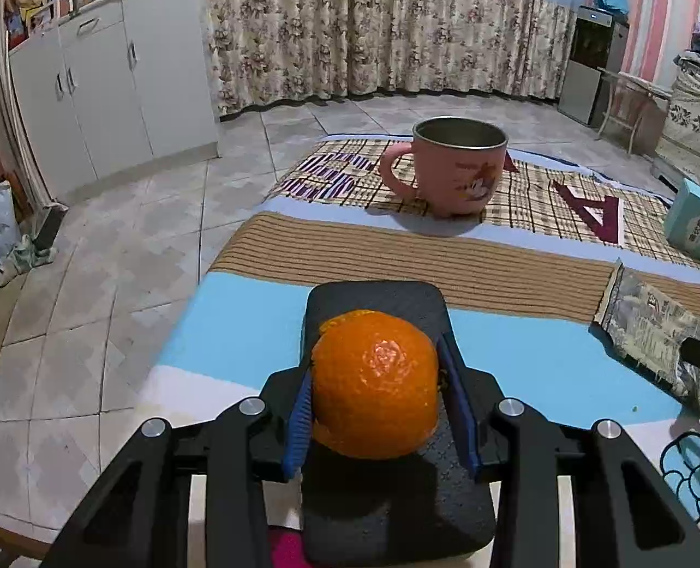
sensor-to-point (484, 47) distance:
193 centimetres.
true distance point (387, 442) to point (571, 151):
216 centimetres.
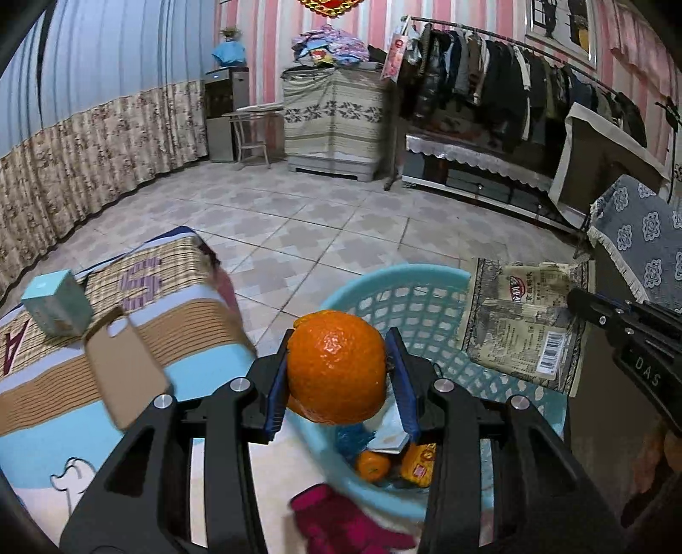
sensor-to-point (268, 266) distance:
109 centimetres.
true distance point (205, 225) to point (339, 210):
79 centimetres.
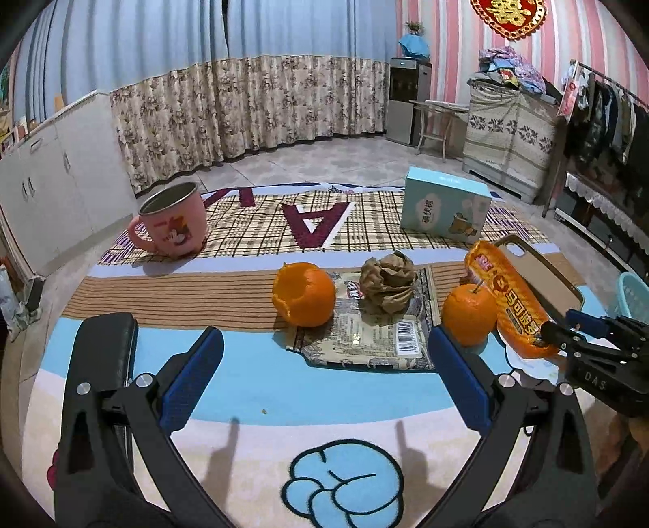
sensor-to-point (395, 106) distance:
239 centimetres.
true distance point (255, 69) to point (210, 446):
243 centimetres.
